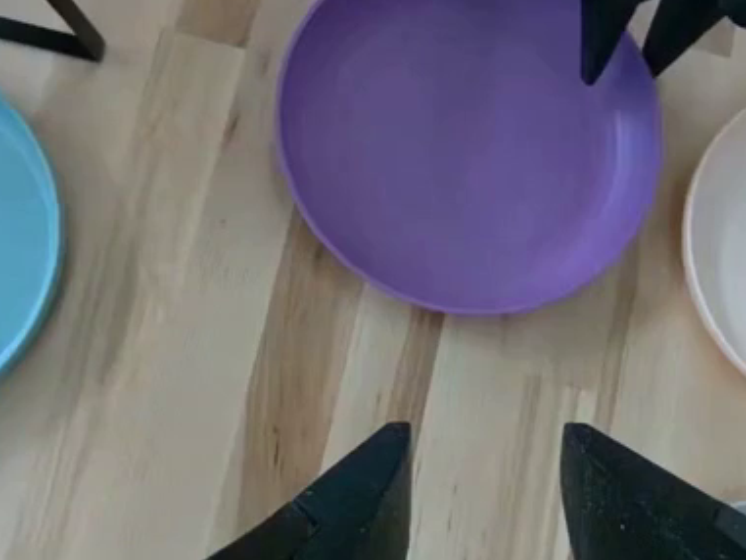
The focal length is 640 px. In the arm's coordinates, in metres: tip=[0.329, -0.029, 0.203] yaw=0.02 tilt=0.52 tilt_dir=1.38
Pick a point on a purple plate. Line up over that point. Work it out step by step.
Purple plate: pixel (474, 163)
Where the gripper would land: (410, 447)
Offset right in the image ≈ 0.033 m
Offset up in the image ≈ 0.148 m
Image right, in the arm's axes = (cos(yaw), sin(yaw)) = (cos(0.02), sin(0.02)) = (1.000, 0.020)
Image up, in the arm's axes = (-sin(yaw), cos(yaw)) = (-0.020, 1.000)
Move = offset right × image right + offset up × image up = 0.033 × (1.000, 0.020) + 0.148 × (-0.020, 1.000) = (0.030, 0.149) m
Goal = tip + move = (0.329, -0.029) + (0.030, 0.149) = (0.359, 0.120) m
Length of the move = √(0.030² + 0.149²) = 0.152 m
Lined up already (within 0.02 m)? 0.152 ≥ 0.02, so no
